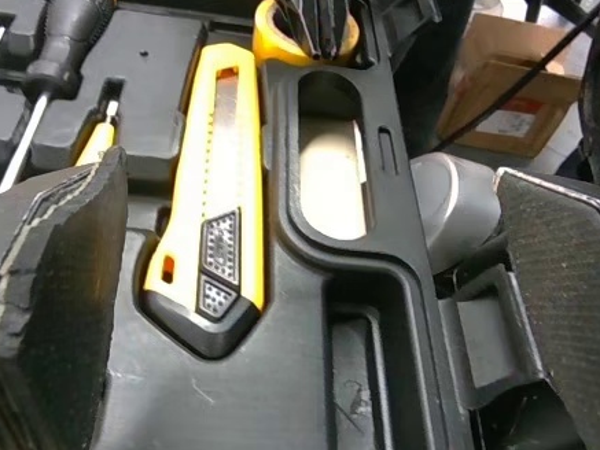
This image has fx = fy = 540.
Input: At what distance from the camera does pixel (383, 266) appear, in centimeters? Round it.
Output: 17 centimeters
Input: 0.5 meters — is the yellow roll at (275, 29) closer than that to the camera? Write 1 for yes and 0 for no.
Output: 1
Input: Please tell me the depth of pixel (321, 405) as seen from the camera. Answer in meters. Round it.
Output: 0.14 meters
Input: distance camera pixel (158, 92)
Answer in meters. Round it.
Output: 0.21 meters
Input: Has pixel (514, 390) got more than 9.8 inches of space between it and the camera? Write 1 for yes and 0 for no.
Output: 0
